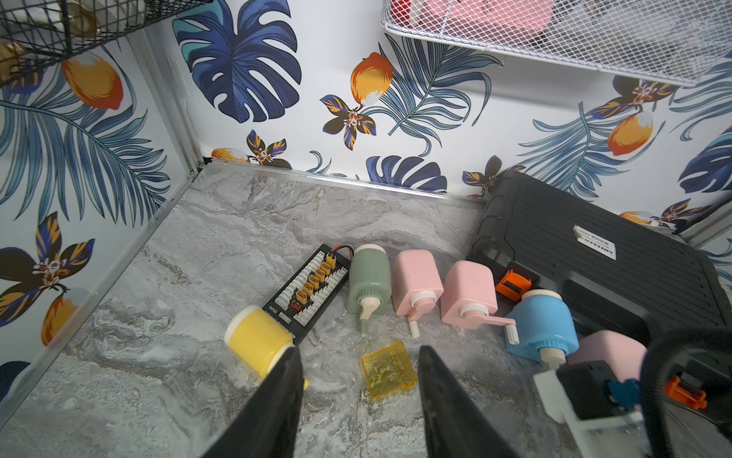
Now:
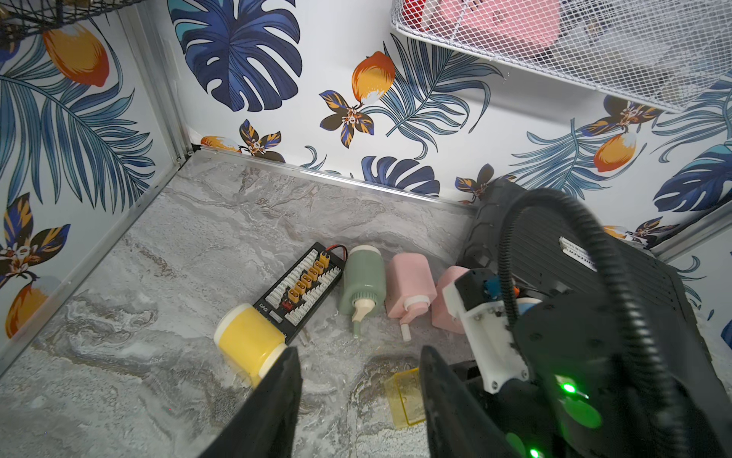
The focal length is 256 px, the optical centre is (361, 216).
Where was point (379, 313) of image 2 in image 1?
[387, 311]
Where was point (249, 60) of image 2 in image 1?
[251, 72]
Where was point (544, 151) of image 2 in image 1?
[553, 138]
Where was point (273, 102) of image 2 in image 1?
[276, 111]
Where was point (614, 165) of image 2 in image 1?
[631, 147]
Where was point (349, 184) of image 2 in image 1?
[354, 186]
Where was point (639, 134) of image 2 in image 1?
[655, 113]
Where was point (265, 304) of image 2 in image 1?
[275, 306]
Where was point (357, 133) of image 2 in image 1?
[359, 134]
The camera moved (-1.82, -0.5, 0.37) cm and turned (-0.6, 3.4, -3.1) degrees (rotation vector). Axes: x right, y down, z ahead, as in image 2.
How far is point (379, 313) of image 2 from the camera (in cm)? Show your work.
Match in image 1: (387, 311)
Lens distortion: small
With the camera's turn undone = (387, 311) rotated by (0.6, -3.4, 3.1) degrees = (367, 308)
Disparity in x = 367 - 379 = -12 px
Pixels from centre = 367 - 361 = 6 px
Depth = (focal length * move right - pixels from centre * move ahead) / disparity = (256 * (-1.82) - 6 * 0.37) / (-12) = (-465.92 - 2.22) / (-12) = -468.14 / (-12) = 39.0 cm
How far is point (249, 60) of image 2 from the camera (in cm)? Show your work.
Match in image 1: (251, 72)
Lens distortion: small, but non-square pixels can throw off triangulation
Depth ≈ 45.8 cm
